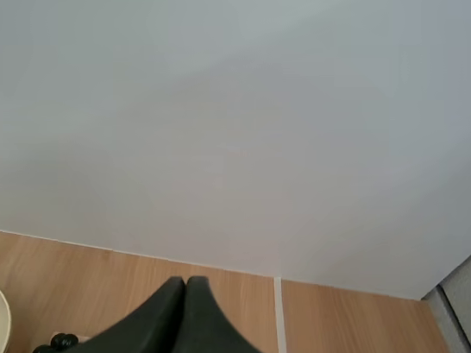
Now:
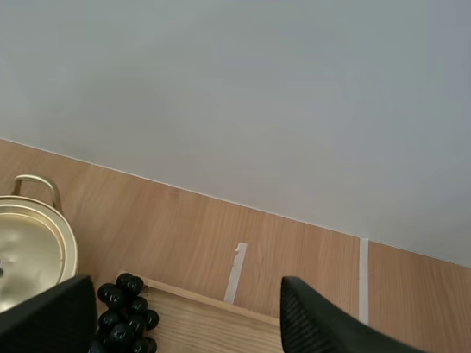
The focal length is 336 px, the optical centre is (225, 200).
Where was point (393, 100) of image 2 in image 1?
[273, 164]
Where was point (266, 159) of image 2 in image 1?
[185, 216]
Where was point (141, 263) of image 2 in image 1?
[74, 324]
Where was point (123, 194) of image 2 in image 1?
[55, 260]
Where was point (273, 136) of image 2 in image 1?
[187, 197]
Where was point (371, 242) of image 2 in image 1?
[283, 280]
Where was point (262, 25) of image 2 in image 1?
[167, 115]
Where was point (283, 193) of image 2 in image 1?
[203, 245]
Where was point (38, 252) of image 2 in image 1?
out of view
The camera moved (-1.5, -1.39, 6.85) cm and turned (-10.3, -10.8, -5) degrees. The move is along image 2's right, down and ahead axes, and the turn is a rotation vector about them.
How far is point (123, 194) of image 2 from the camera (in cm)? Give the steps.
In image 1: (55, 260)
Lens distortion: small
Corrected for the turn = (55, 260) rotated by (10.3, 10.8, 5) degrees = (128, 186)
Disparity in y = 186 - 194 = -8 px, too small to triangulate
Depth by eye ≈ 47.0 cm
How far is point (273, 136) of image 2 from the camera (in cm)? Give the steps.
In image 1: (187, 197)
Lens distortion: small
Corrected for the turn = (187, 197) rotated by (10.3, 10.8, 5) degrees = (254, 135)
Disparity in x = 254 - 273 = -19 px
Pixels from centre = 254 - 225 = 29 px
Depth = (focal length × move right - pixels from centre × move ahead) / disparity = (336 × (-1.5) - 29 × 6.85) / (-19) = (-504 - 198.65) / (-19) = -702.65 / (-19) = 37.0 cm
